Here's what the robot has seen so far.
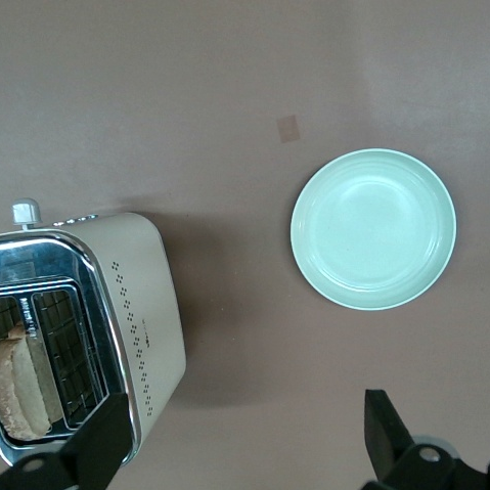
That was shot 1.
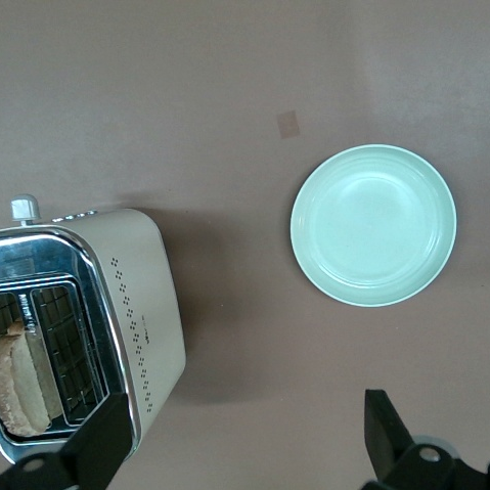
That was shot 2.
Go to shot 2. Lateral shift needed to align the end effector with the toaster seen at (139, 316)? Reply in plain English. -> That's 13.0 centimeters left.
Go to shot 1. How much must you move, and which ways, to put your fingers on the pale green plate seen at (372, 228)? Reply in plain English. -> Roughly 13.2 centimeters right, 5.9 centimeters up and 34.1 centimeters forward.
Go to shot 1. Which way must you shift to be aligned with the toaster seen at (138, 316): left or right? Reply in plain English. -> Looks like left.
